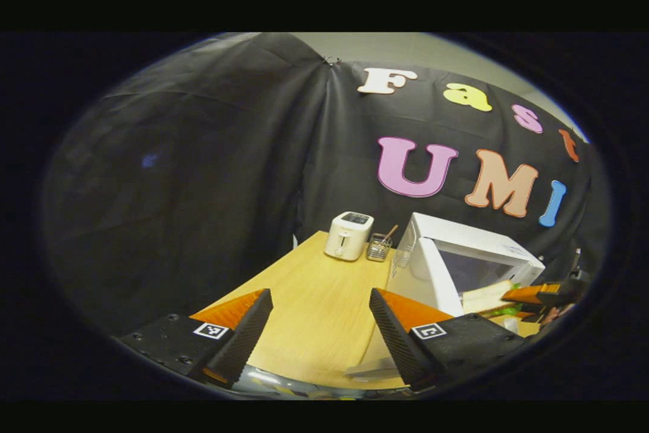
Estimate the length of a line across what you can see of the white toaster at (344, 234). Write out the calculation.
True size: about 12.8 cm
Opposite edges: (329, 230), (366, 241)
Size in pixels = sqrt((366 - 329)^2 + (241 - 230)^2) = 39 px
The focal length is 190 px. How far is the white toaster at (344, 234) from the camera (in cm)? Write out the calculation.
Distance = focal length * true size / size in pixels = 190 * 12.8 / 39 = 62.4 cm
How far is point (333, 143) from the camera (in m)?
0.773
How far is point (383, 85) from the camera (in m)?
0.631
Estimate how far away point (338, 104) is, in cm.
71.7
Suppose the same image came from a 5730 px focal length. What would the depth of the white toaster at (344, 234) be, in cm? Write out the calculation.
Distance = focal length * true size / size in pixels = 5730 * 12.8 / 39 = 1880.6 cm
